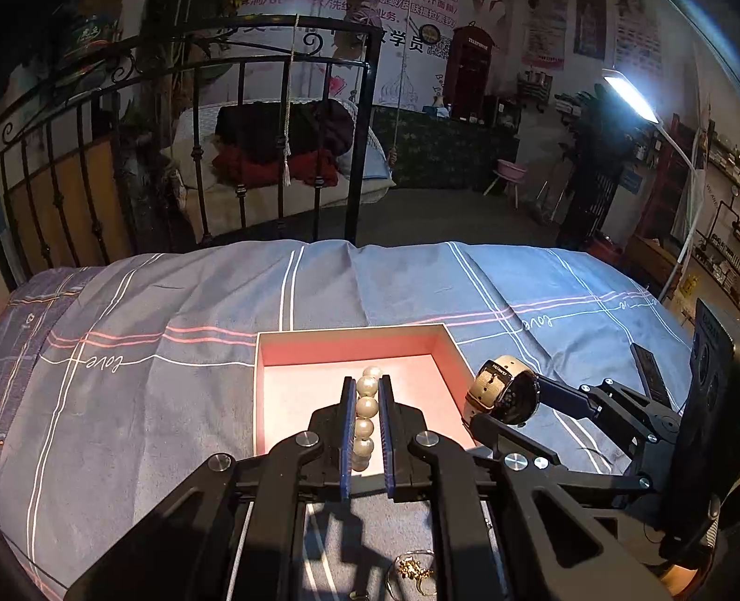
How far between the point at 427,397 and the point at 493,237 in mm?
1871

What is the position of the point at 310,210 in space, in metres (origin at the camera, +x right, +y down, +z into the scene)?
(-0.279, -0.425, 1.287)

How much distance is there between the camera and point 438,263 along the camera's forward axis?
1.590ft

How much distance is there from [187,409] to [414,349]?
0.820 feet

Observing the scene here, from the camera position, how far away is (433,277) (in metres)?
0.454

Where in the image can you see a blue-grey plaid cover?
[183, 300]

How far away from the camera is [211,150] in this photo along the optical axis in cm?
114.4

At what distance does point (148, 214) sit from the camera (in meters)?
1.327

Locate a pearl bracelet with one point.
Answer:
(365, 416)

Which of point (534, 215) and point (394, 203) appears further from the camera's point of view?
point (534, 215)

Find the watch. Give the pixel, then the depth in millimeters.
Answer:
[503,391], 172 millimeters

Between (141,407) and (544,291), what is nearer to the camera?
(141,407)

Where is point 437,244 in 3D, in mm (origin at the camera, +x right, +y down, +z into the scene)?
(130, -107, 536)

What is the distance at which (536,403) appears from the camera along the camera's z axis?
0.513ft

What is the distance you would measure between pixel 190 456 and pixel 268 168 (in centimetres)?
123.5

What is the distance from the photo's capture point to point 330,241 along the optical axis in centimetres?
49.4

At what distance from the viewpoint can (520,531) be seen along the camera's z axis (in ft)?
0.133

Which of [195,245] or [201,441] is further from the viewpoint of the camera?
[195,245]

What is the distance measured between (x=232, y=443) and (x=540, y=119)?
11.652 feet

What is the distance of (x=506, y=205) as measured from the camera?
8.536 ft
